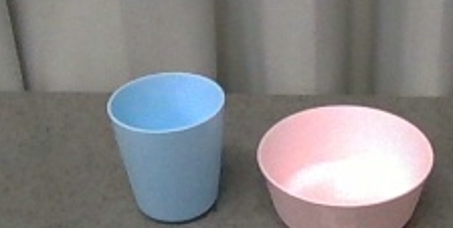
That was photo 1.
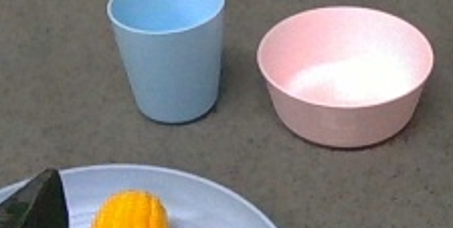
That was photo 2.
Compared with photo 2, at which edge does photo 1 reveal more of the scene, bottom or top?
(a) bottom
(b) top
b
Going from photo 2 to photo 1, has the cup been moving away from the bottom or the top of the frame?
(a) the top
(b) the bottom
a
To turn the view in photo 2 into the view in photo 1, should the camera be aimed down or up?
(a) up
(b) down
a
